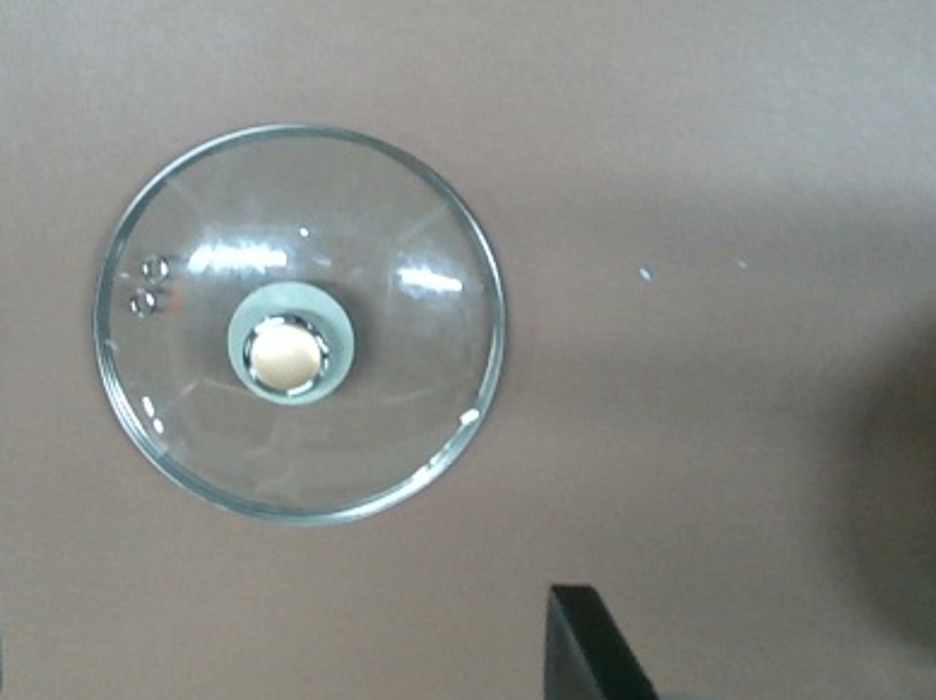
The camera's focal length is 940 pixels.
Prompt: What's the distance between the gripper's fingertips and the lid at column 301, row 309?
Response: 0.340 metres

